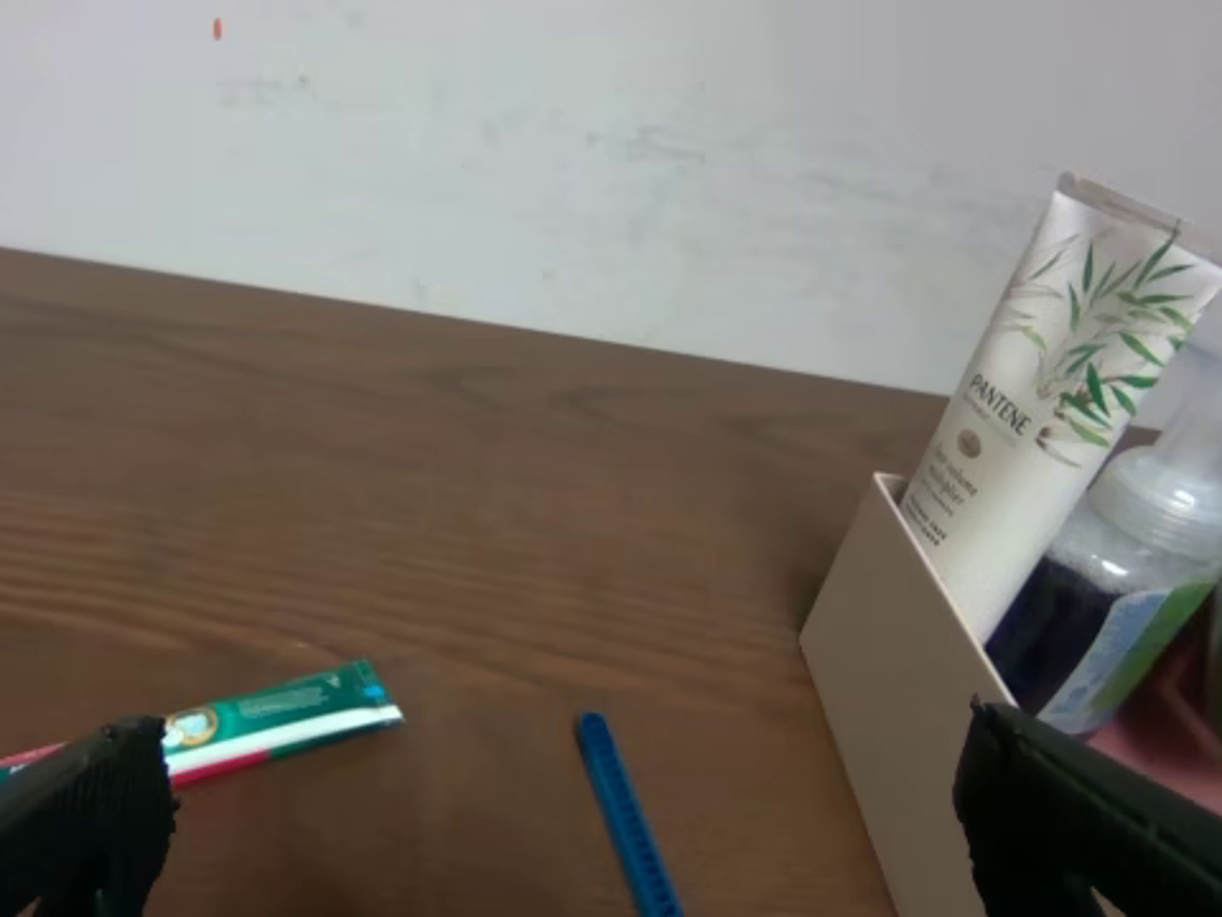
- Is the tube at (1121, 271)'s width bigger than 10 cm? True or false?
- false
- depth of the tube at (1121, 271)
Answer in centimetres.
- ~23.5 cm
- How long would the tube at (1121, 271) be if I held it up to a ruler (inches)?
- ~4.9 in
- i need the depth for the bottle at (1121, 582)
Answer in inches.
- ~11.0 in
